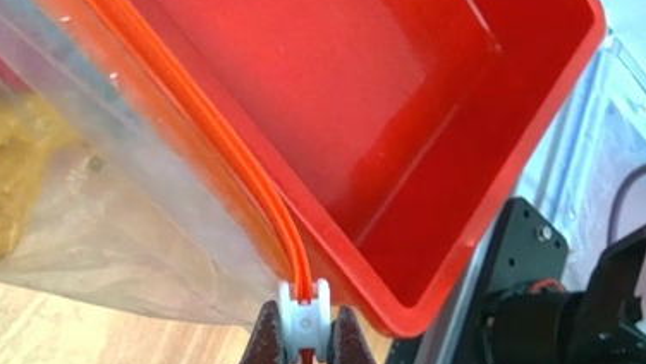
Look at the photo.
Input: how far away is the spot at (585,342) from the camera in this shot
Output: 39.3 cm.
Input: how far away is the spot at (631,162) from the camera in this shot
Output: 64.1 cm.
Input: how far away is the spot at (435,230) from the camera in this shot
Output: 39.8 cm.
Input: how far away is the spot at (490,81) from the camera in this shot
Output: 51.1 cm.
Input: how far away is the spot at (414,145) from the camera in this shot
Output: 47.8 cm.
